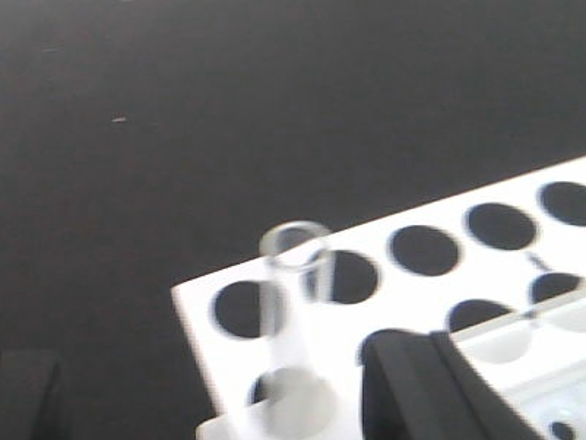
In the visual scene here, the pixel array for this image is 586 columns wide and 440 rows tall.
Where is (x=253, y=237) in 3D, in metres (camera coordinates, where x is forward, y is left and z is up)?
(0.371, 0.020, -0.009)

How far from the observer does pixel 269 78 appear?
47.6cm

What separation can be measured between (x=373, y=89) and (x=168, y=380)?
24.4 centimetres

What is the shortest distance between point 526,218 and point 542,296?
3.3 centimetres

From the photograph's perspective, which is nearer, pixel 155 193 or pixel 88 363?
pixel 88 363

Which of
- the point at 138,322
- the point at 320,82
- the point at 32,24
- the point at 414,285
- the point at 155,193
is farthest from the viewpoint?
the point at 32,24

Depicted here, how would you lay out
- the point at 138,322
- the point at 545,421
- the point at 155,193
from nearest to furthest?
the point at 545,421 < the point at 138,322 < the point at 155,193

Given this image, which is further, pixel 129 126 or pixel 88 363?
pixel 129 126

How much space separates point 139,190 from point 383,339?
0.997ft

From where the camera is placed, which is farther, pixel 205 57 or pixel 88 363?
pixel 205 57

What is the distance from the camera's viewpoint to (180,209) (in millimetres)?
385

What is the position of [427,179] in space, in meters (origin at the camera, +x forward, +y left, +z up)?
(0.406, -0.073, 0.022)

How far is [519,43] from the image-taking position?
1.665ft

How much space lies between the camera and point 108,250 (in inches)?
14.24

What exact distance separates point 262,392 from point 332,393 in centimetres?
2.0

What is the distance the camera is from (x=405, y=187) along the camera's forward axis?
400 mm

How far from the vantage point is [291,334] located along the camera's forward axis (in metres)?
0.178

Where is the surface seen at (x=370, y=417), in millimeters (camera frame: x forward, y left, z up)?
(111, -11, -30)

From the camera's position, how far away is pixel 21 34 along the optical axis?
0.516 metres

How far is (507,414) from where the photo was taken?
0.094 m

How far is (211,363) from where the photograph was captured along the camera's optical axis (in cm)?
20.4

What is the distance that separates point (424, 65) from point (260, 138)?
5.16 inches

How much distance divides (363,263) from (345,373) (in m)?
0.046
